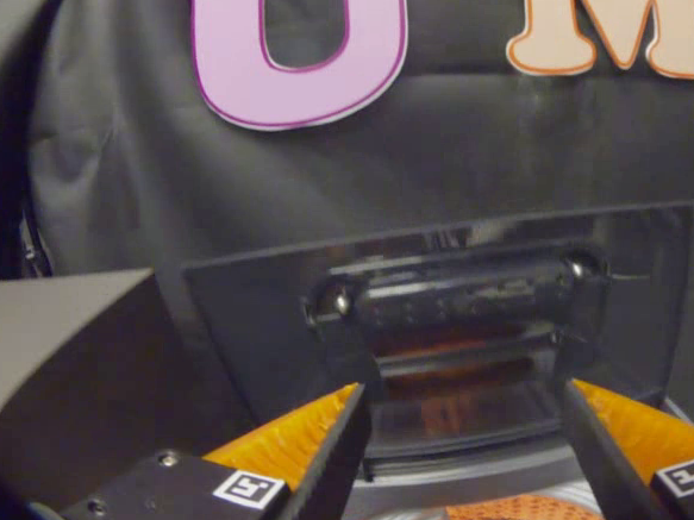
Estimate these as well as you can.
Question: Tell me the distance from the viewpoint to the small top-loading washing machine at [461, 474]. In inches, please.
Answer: 10.4 in

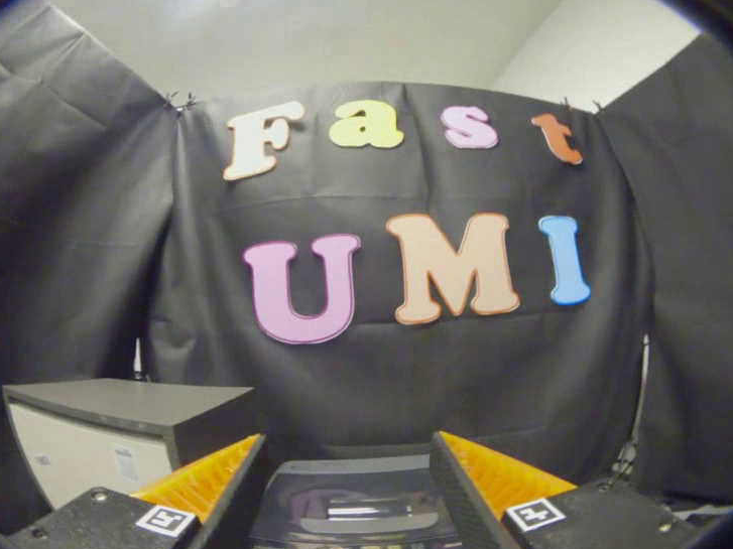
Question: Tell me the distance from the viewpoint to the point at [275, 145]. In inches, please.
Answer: 30.5 in

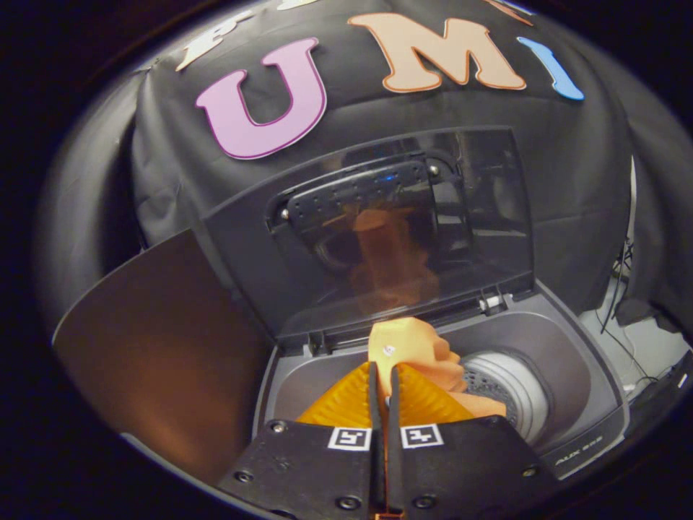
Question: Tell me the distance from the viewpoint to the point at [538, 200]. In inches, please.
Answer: 15.3 in

